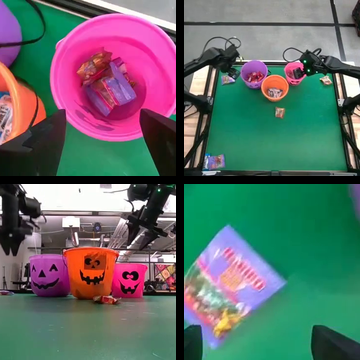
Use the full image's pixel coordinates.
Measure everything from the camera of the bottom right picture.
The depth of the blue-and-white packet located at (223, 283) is 24.1 cm.
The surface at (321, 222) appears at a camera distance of 24.2 cm.
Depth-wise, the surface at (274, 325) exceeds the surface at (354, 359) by 17.6 cm.
